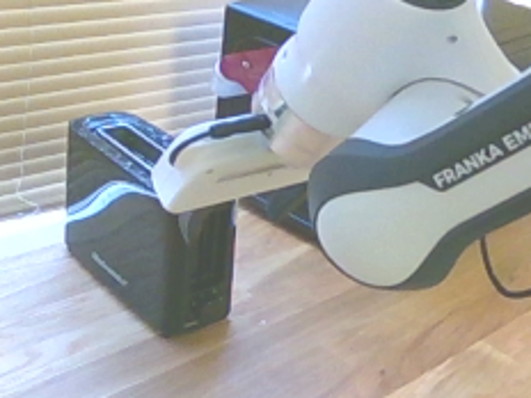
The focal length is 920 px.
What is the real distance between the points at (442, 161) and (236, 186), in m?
0.252
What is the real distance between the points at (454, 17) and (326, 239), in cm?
15.1
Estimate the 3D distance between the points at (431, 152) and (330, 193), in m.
0.072
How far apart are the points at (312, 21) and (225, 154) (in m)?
0.120
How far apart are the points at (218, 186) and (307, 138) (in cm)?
8.7
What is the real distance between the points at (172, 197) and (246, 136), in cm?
6.9
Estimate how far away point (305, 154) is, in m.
0.639
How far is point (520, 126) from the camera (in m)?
0.444
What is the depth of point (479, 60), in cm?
55.6
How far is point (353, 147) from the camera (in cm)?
52.4
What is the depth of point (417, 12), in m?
0.529
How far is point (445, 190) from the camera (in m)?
0.481
